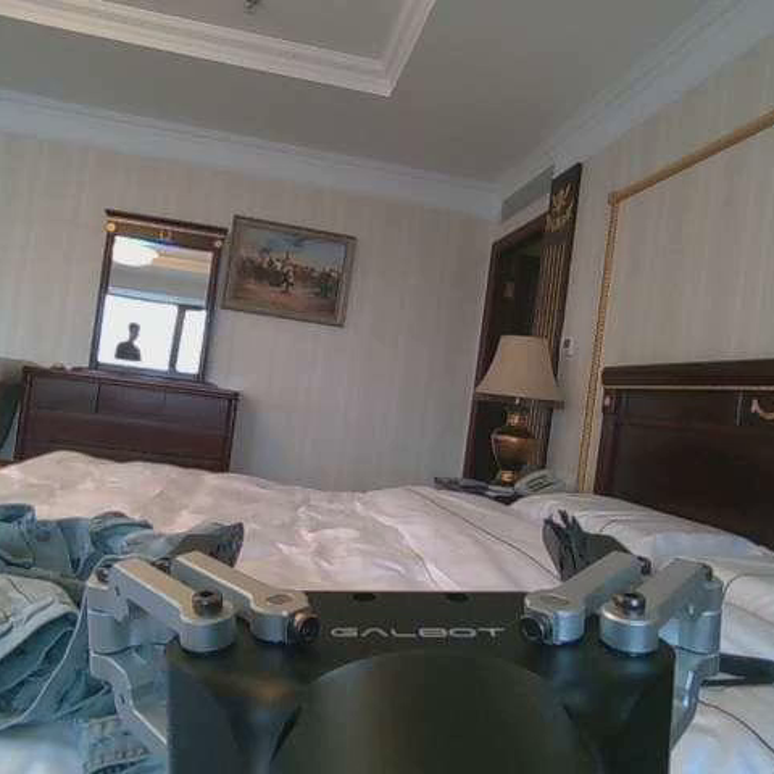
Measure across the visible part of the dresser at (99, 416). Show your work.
True size ≈ 114.3 cm
Edges: (20, 412), (233, 425)
Size in pixels = √((233 - 20)² + (425 - 412)²) = 213 px
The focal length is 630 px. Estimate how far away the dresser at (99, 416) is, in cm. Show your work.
Distance from the camera = focal length · true size / size in pixels = 630 · 114.3 / 213 = 338.1 cm
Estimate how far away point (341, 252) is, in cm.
419.8
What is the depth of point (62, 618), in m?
0.618
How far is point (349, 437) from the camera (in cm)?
422.7
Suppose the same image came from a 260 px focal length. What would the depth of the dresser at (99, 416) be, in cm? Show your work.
Distance from the camera = focal length · true size / size in pixels = 260 · 114.3 / 213 = 139.5 cm
